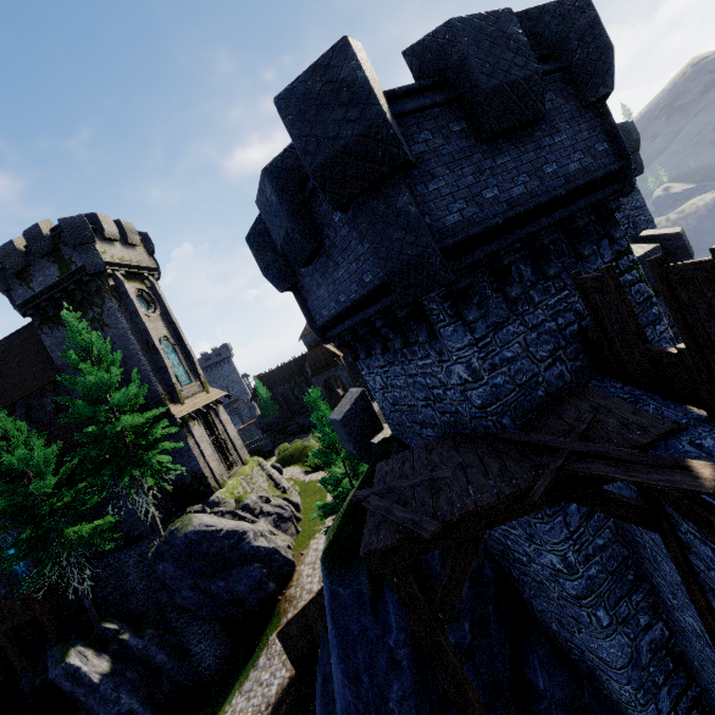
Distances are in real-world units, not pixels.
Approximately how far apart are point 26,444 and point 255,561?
46.3ft

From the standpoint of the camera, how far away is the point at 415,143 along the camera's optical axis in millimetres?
5927

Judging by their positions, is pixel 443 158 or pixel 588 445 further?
pixel 443 158

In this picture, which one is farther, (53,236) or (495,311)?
(53,236)

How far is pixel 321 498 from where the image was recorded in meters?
31.6

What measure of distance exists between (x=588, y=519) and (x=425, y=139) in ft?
22.8

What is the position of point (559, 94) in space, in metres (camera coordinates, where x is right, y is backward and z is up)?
(3.76, -7.09, 4.90)

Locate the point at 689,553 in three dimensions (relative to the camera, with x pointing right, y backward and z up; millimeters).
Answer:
(3881, -4637, -2276)

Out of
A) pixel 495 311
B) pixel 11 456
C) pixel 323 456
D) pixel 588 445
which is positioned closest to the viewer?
pixel 588 445

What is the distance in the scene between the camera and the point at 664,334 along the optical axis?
8.06 metres

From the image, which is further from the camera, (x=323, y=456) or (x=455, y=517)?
(x=323, y=456)

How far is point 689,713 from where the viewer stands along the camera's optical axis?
23.7 feet

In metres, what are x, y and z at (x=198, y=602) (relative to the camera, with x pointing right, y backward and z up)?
(-8.53, -21.43, -13.08)

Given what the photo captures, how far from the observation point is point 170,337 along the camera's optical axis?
95.9 feet

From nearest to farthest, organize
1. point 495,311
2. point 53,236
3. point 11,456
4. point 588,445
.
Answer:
point 588,445 < point 495,311 < point 11,456 < point 53,236

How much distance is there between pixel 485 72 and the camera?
230 inches

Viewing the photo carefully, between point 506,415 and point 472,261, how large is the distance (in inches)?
103

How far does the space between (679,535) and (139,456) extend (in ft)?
74.7

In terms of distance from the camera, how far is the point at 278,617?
71.0 feet

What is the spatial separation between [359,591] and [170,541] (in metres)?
17.2

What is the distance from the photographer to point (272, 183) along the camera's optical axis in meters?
7.47

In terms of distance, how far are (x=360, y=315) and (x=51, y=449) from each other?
21368 millimetres

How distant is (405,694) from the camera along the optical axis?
701 cm
